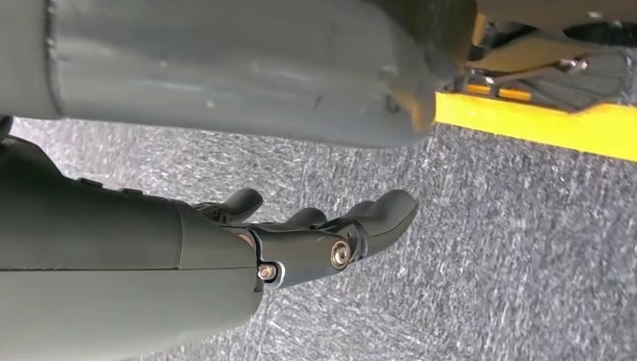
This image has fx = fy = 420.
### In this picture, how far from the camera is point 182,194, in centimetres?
approximately 87.3 centimetres

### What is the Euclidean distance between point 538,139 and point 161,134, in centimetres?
approximately 74.2 centimetres

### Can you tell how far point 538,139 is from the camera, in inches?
approximately 19.9 inches

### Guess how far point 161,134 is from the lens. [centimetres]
approximately 91.4 centimetres

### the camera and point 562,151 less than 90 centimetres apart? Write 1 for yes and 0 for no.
1

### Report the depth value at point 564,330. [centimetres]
approximately 49.6 centimetres

